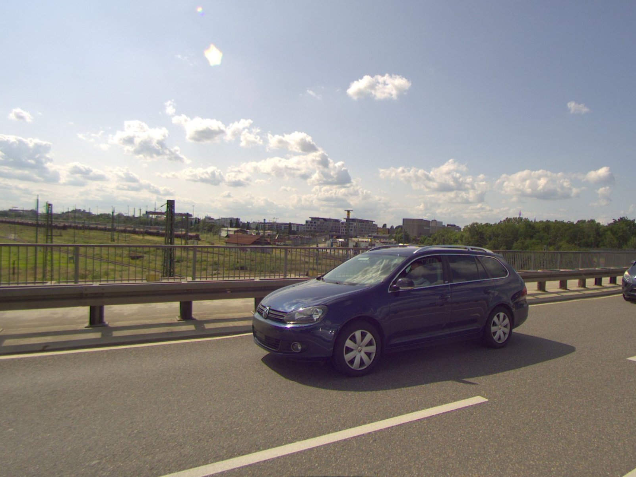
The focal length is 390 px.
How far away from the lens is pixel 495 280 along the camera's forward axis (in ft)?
18.9

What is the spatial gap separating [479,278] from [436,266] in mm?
633

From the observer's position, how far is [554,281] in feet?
43.9

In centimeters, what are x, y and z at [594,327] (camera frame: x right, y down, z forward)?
(503, 156, 689)

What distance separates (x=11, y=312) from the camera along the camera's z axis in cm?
661

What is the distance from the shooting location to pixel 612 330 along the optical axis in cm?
662

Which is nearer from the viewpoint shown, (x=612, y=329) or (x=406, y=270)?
(x=406, y=270)

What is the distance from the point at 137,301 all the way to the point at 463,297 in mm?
5257

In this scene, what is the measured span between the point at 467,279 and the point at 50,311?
6718 millimetres

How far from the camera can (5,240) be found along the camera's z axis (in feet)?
26.1

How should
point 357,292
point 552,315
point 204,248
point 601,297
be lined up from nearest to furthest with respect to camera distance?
point 357,292 → point 552,315 → point 204,248 → point 601,297

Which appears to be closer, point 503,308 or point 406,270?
point 406,270

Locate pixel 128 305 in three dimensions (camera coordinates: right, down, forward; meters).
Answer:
(-3.49, 1.19, 7.39)

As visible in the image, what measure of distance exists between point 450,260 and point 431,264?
1.06 feet

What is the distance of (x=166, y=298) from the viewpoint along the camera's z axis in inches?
254

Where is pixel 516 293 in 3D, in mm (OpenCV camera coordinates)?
(3057, 819, 5869)

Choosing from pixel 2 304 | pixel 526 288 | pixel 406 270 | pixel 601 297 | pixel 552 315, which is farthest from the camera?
pixel 601 297

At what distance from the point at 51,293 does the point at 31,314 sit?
1257 mm

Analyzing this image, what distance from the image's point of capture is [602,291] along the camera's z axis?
12320 mm

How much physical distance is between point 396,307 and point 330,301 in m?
0.80

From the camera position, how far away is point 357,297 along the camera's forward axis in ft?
15.0

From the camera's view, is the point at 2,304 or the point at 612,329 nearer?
the point at 2,304

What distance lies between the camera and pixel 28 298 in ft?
18.6
